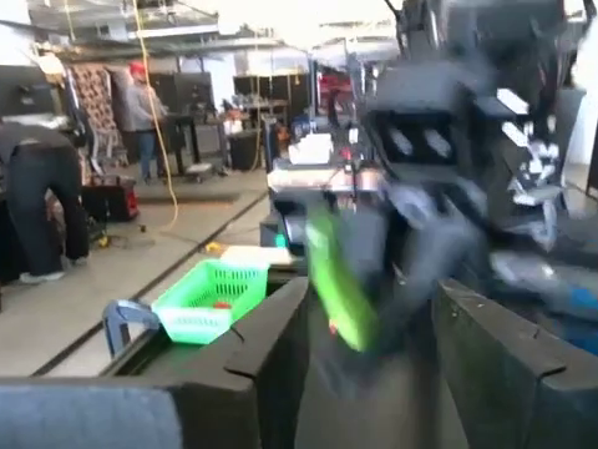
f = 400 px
From the camera's point of view, is point x=158, y=172 or point x=62, y=333 farther away?
point x=158, y=172

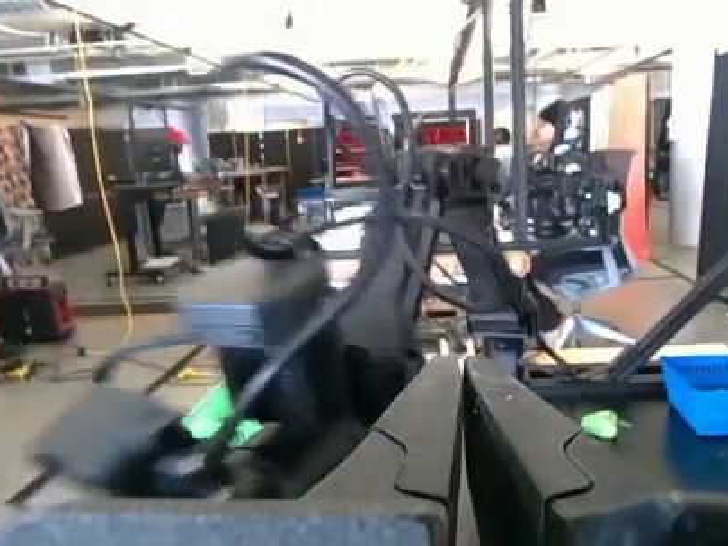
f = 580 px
From the camera's point of view, is point x=624, y=47 or point x=144, y=223 farther away?
point x=144, y=223

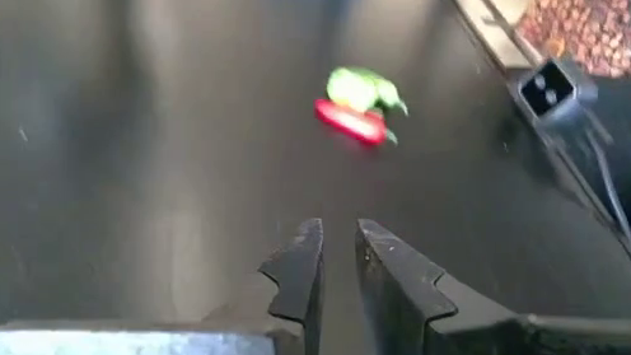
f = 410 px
From the camera's point of view, is point x=342, y=200 or point x=285, y=19 farther away?
point x=285, y=19

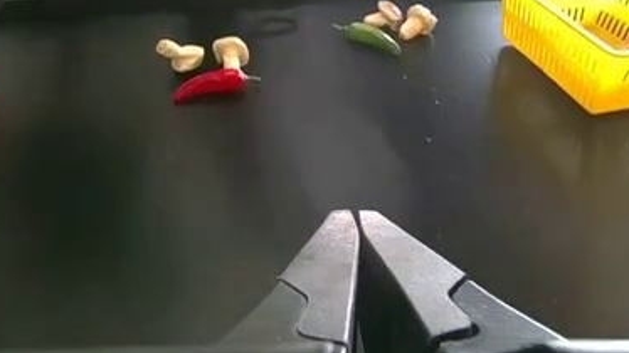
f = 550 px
From the camera's point of view, is point x=350, y=330 or point x=290, y=4 farther away?
point x=290, y=4

